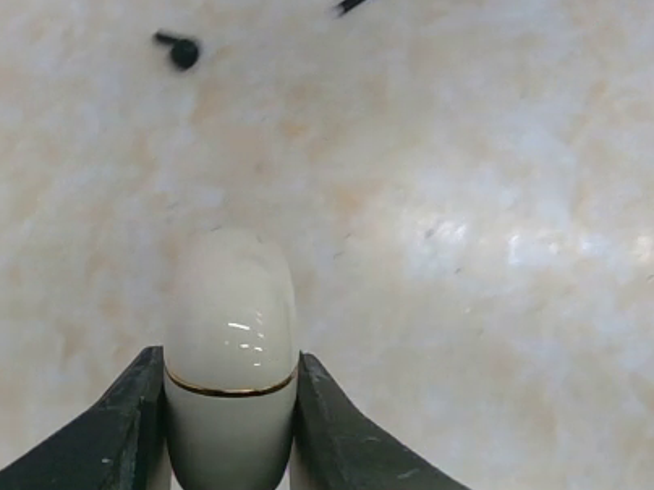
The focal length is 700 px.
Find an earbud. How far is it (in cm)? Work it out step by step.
Position in the image: (233, 321)
Edges: (165, 369), (295, 369)
Size in pixels = 295 - 165 = 130 px
Actual size ≈ 2.1 cm
Depth = focal length · actual size / size in pixels = 700 · 2.1 / 130 = 11.3 cm
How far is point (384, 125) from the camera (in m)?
0.359
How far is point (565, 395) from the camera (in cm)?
31.5
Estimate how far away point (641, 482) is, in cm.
30.2
